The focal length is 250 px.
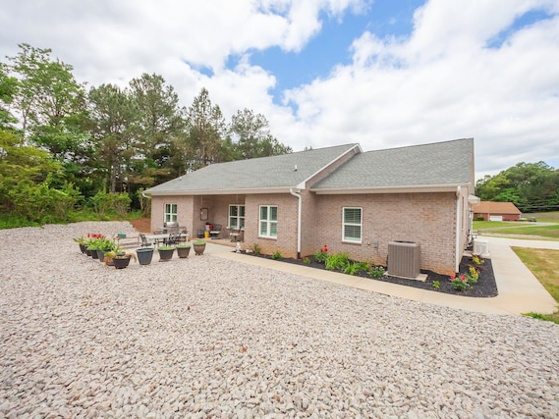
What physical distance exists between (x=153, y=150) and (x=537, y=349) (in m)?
28.4

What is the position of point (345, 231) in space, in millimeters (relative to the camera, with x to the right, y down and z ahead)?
(2747, 902, 10097)

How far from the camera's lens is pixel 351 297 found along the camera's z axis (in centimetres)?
599

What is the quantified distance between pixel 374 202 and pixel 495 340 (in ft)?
19.0

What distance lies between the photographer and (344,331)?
14.1 ft

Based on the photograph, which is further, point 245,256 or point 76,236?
point 76,236

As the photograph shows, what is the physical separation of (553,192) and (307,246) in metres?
82.8

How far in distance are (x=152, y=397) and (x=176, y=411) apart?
387 millimetres

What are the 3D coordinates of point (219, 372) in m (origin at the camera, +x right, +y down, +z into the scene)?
(-0.76, 2.10, 3.19)

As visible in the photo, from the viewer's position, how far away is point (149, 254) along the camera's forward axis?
29.2 feet

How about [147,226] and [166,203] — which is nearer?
[166,203]

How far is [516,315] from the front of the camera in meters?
5.05

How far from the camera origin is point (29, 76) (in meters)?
21.1

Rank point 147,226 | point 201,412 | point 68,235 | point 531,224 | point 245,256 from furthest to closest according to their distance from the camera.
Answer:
point 531,224, point 147,226, point 68,235, point 245,256, point 201,412

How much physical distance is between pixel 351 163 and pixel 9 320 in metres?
12.6

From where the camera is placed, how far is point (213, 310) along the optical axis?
17.0ft

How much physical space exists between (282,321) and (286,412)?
6.91 ft

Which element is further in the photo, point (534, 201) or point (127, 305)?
point (534, 201)

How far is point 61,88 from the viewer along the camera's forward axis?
21772mm

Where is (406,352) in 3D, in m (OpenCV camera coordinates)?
(1.90, 2.15, 3.62)

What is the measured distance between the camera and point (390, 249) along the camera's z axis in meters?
8.01

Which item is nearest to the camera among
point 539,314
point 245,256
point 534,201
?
point 539,314

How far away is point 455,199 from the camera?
25.1 feet
